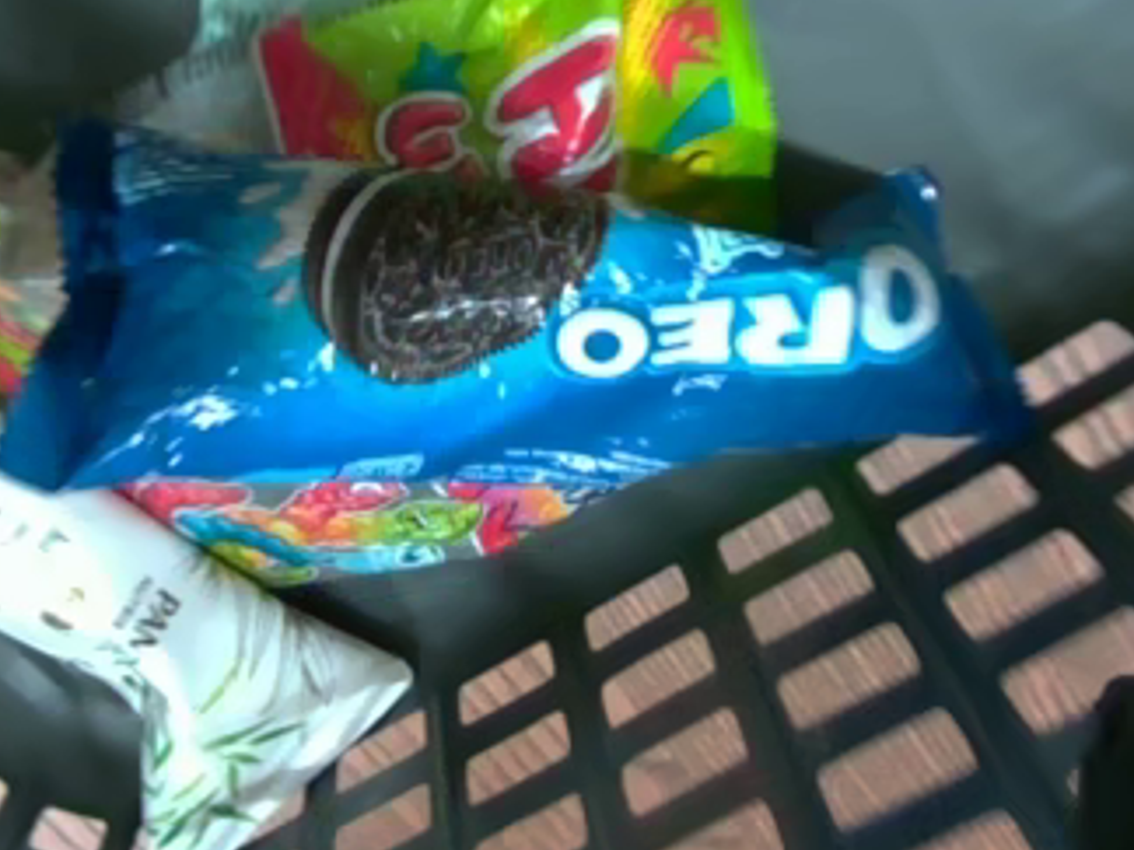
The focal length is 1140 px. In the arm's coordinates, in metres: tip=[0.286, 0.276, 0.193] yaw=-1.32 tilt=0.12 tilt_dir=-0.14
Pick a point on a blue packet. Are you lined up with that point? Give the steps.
Blue packet: pixel (337, 323)
Where the gripper would land: (479, 373)
Error right in the image ~ -0.022 m
Error up in the image ~ 0.009 m
Image right, in the arm's axes = (cos(yaw), sin(yaw)) = (cos(-1.32), sin(-1.32)) = (0.248, -0.969)
Image up, in the arm's axes = (-sin(yaw), cos(yaw)) = (0.969, 0.248)
Move = error right * image right + error up * image up = -0.022 * (0.248, -0.969) + 0.009 * (0.969, 0.248) = (0.003, 0.024) m
New position = tip + move = (0.286, 0.276) + (0.003, 0.024) = (0.289, 0.300) m
Length of the move = sqrt(0.003**2 + 0.024**2) = 0.024 m
Lined up (within 0.02 m)? 0.024 >= 0.02, so no
